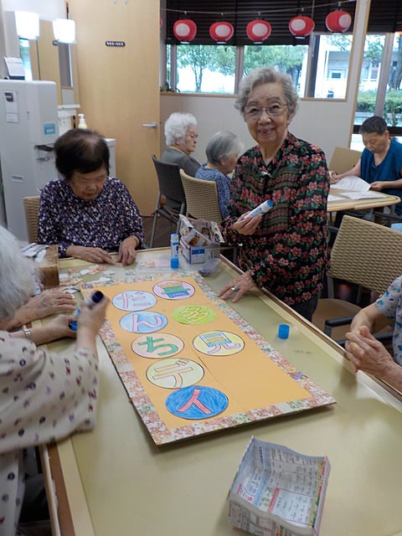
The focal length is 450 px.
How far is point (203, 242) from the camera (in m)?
1.831
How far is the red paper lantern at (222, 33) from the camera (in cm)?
544.9
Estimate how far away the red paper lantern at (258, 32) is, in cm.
514.5
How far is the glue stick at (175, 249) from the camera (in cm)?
184.9
